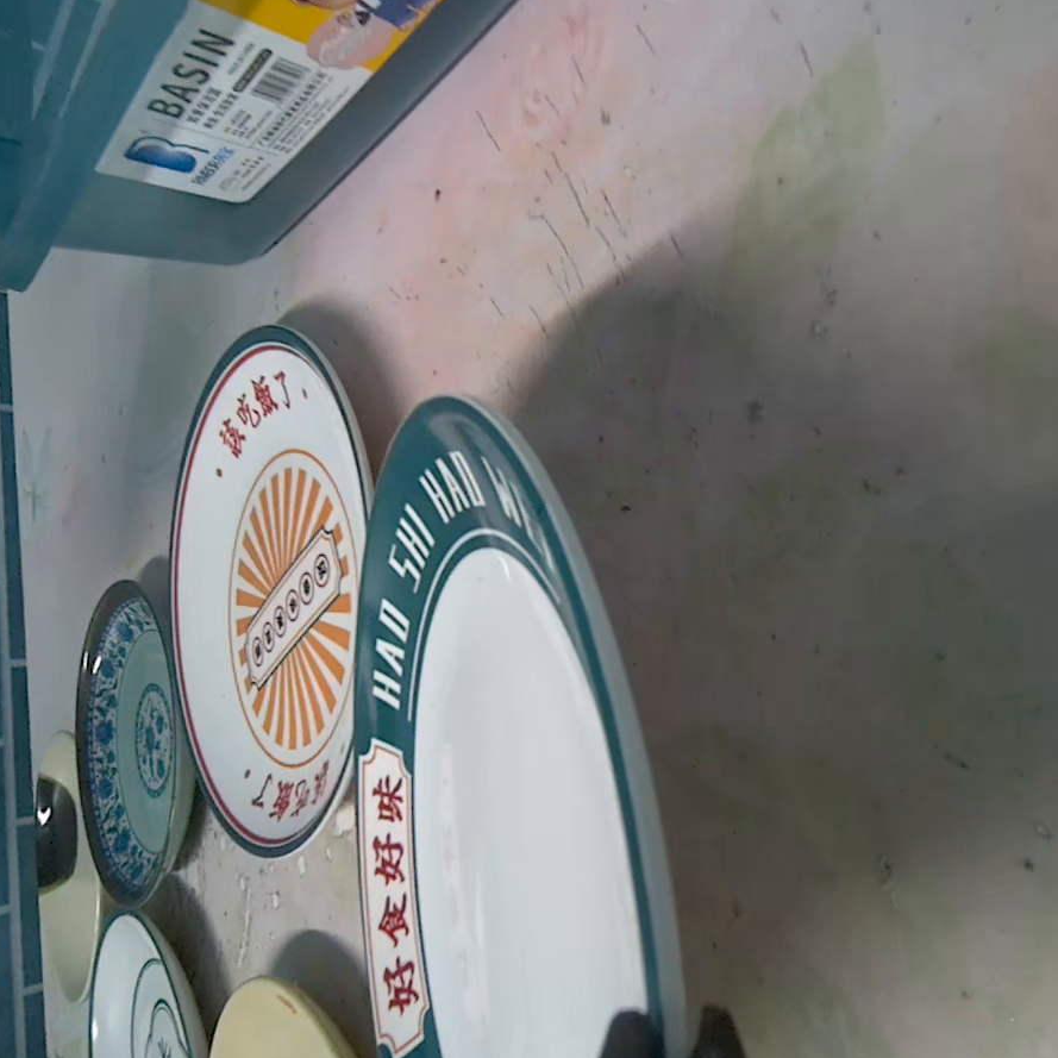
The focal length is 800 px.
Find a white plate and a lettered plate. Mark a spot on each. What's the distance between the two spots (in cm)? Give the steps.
White plate: pixel (146, 1056), depth ~ 43.0 cm
Lettered plate: pixel (274, 495), depth ~ 31.8 cm
Gap across the image ~ 29.5 cm
Depth gap = 43.0 - 31.8 = 11.2 cm
Straight-line distance = sqrt(gap across the image**2 + depth gap**2) = sqrt(29.5**2 + 11.2**2) = 31.6 cm
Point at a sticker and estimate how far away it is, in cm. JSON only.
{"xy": [305, 10], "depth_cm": 20.0}
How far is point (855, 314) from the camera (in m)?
0.155
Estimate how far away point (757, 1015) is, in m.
0.170
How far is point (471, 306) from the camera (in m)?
0.238
